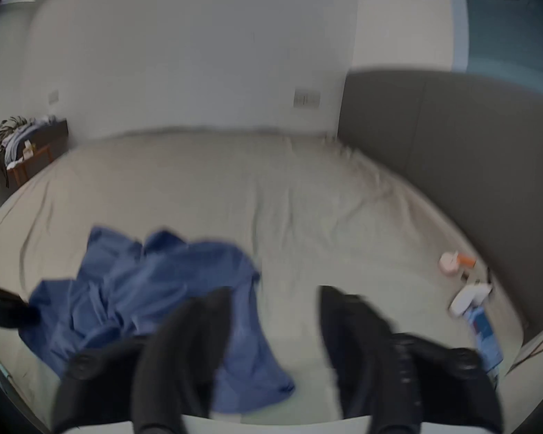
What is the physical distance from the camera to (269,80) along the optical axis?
1.050 m

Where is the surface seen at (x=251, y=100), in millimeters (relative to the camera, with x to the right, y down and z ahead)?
(-139, -752, 1119)

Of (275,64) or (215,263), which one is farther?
(275,64)

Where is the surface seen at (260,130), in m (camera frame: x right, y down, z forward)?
(-0.073, -0.558, 1.191)

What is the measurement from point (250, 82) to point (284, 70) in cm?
23.5

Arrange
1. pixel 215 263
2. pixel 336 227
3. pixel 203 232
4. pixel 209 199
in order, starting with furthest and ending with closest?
1. pixel 209 199
2. pixel 336 227
3. pixel 203 232
4. pixel 215 263

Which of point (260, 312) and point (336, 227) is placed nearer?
point (260, 312)

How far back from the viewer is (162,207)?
1.475 feet

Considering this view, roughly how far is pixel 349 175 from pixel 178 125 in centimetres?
114.1

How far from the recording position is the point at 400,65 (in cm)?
54.7

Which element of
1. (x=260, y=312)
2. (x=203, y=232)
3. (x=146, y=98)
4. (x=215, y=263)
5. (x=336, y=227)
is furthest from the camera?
(x=146, y=98)

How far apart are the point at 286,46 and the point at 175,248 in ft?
4.256

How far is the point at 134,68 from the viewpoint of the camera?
85.0 cm

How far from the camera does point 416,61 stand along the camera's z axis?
49.1 cm

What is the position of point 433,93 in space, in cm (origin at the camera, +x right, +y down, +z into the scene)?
(54.5, -40.7, 41.3)

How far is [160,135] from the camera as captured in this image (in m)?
1.030

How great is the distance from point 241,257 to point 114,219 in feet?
1.151

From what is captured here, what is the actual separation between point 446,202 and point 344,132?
86.0 cm

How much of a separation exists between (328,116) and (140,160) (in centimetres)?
118.6

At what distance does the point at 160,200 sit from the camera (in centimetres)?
47.2

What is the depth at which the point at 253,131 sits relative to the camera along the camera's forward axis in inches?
46.21

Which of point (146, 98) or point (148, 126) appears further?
point (148, 126)

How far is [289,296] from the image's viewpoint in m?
0.290
